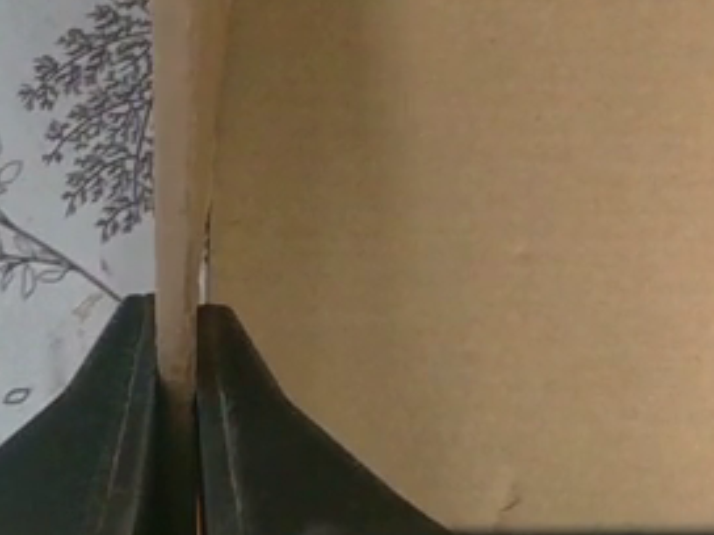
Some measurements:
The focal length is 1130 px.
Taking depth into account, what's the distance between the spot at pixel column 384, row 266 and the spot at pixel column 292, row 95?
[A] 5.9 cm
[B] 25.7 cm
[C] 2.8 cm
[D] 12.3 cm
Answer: [C] 2.8 cm
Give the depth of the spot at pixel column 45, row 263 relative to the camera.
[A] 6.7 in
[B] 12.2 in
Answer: [A] 6.7 in
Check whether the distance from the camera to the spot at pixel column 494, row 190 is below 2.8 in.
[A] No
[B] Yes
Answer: [A] No
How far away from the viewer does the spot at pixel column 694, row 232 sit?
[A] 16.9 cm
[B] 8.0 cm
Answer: [A] 16.9 cm
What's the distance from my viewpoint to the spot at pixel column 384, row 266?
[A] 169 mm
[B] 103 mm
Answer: [A] 169 mm
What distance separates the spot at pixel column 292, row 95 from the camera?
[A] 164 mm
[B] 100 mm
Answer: [A] 164 mm
